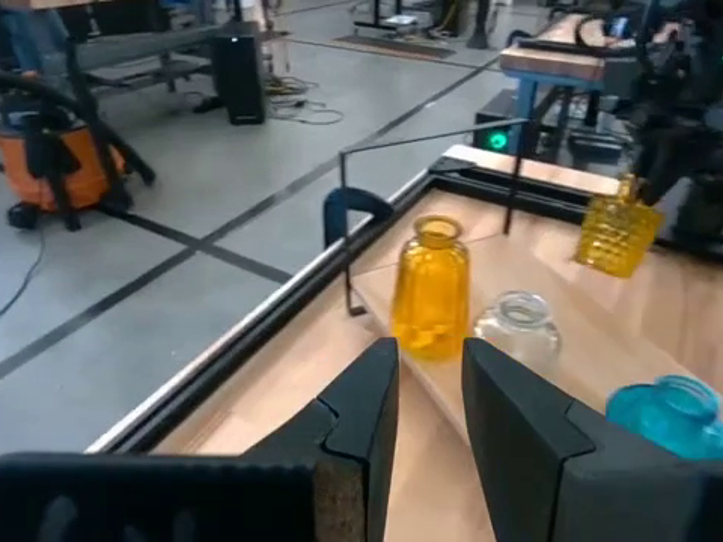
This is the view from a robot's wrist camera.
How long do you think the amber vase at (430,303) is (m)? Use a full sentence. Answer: Based on the photo, the length of the amber vase at (430,303) is estimated at 0.120 m.
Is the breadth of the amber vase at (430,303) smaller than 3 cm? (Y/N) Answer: N
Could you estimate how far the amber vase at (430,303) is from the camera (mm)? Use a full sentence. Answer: In this image, the depth of the amber vase at (430,303) is roughly 381 mm.
